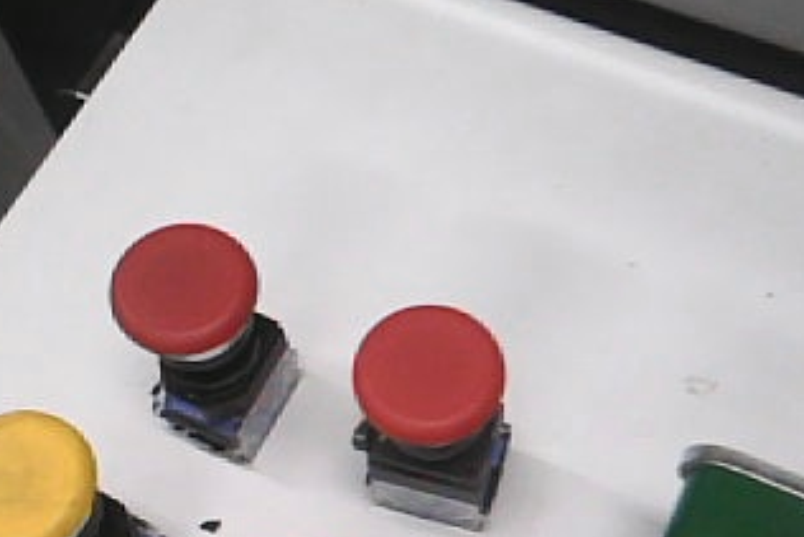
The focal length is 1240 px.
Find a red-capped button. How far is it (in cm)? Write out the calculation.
Location: (431, 372)
Opposite edges: (354, 376), (505, 376)
Span in pixels = 505 - 354 = 151 px
Real span ~ 3.8 cm
Distance = focal length * real span / span in pixels = 1240 * 3.8 / 151 = 31.2 cm
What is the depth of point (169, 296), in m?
0.331
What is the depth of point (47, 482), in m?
0.306
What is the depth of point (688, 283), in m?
0.412
